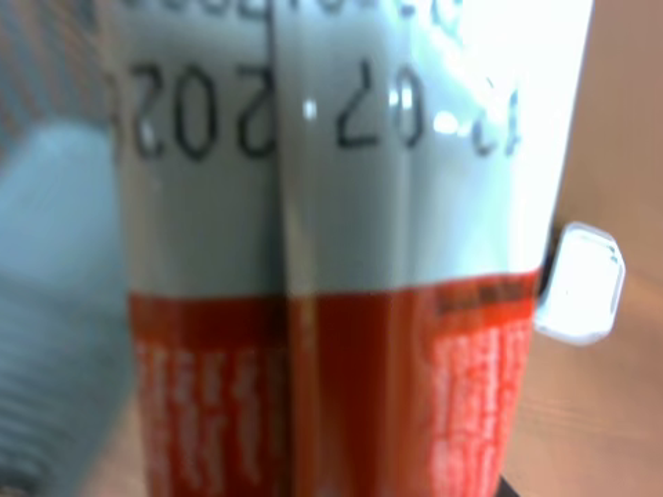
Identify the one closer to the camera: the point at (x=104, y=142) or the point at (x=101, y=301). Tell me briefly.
The point at (x=101, y=301) is closer.
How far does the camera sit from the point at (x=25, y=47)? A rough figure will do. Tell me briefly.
Depth: 17 inches.
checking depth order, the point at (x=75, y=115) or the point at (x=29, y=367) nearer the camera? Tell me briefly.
Pretty sure it's the point at (x=29, y=367).
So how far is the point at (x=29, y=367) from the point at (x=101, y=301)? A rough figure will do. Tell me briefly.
Roughly 3 inches in a straight line.
